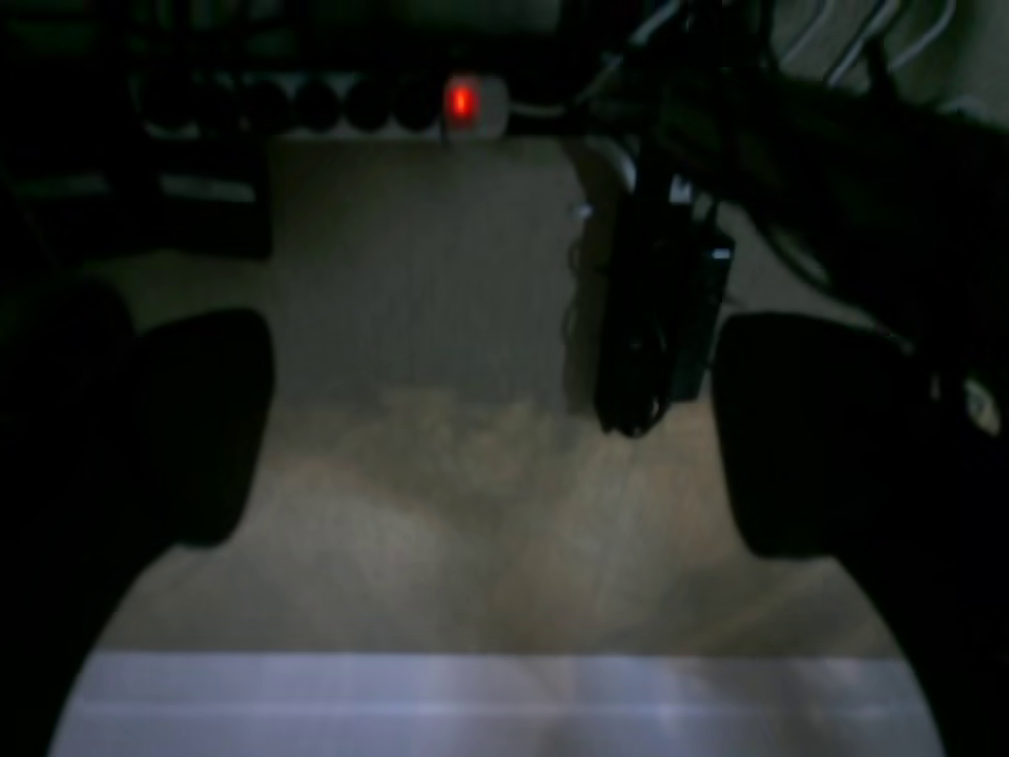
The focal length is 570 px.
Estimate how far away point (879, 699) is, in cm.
97.0
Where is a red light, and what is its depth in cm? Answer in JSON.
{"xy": [461, 102], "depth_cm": 45.7}
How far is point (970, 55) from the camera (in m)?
0.528
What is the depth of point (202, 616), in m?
0.962
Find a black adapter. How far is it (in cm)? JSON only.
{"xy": [655, 316], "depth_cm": 60.4}
